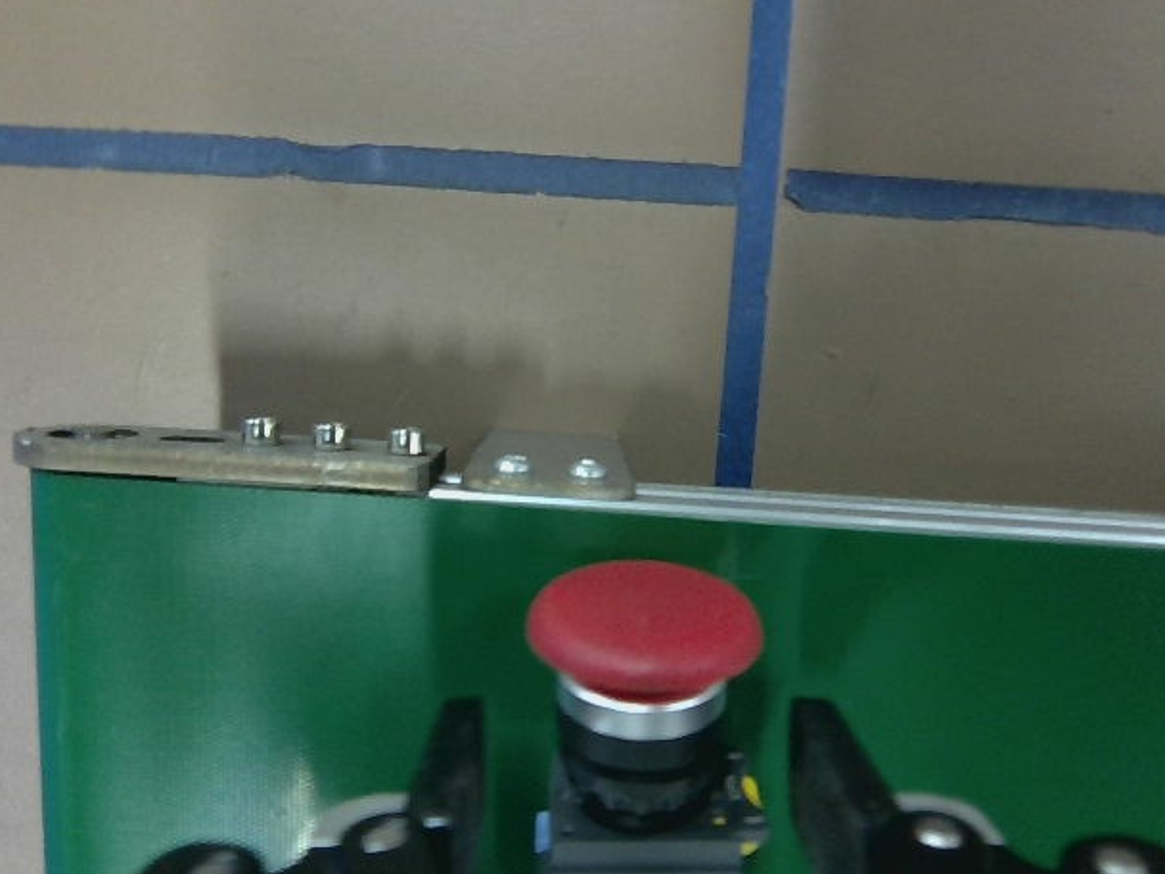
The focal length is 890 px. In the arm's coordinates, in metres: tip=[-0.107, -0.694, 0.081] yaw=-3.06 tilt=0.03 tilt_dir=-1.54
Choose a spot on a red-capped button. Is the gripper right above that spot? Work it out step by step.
Red-capped button: pixel (644, 631)
Going straight down, the gripper lands at: (648, 744)
Gap right in the picture ≈ 0.000 m
Gap up in the picture ≈ 0.024 m
Picture right, in the arm's axes = (cos(yaw), sin(yaw)) = (cos(-3.06), sin(-3.06)) = (-0.997, -0.082)
Picture up, in the arm's axes = (-sin(yaw), cos(yaw)) = (0.082, -0.997)
Move = gap right · picture right + gap up · picture up = 0.000 · (-0.997, -0.082) + 0.024 · (0.082, -0.997) = (0.002, -0.024) m
Target = tip + move = (-0.107, -0.694) + (0.002, -0.024) = (-0.105, -0.718) m
Distance to move = √(0.002² + (-0.024)²) = 0.024 m
Lined up (within 0.02 m)? 0.024 ≥ 0.02, so no
